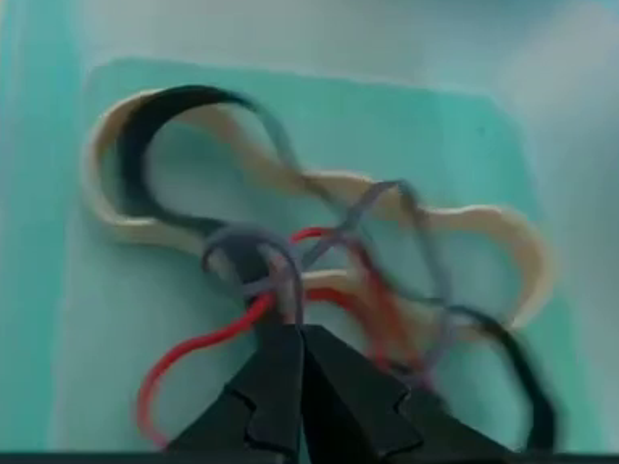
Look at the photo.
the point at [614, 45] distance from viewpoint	261 millimetres
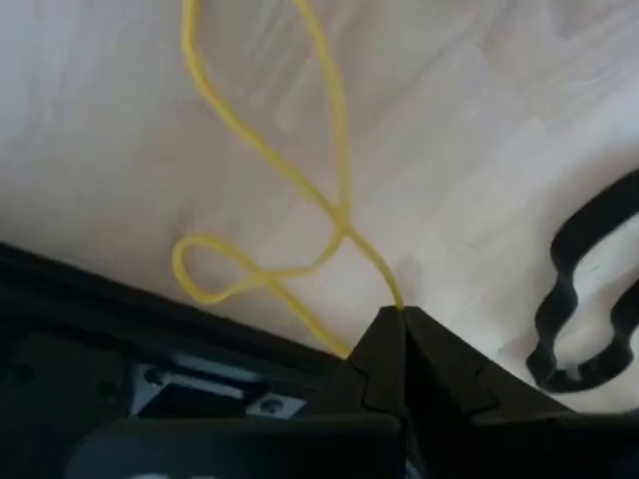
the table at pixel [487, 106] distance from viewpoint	127 millimetres
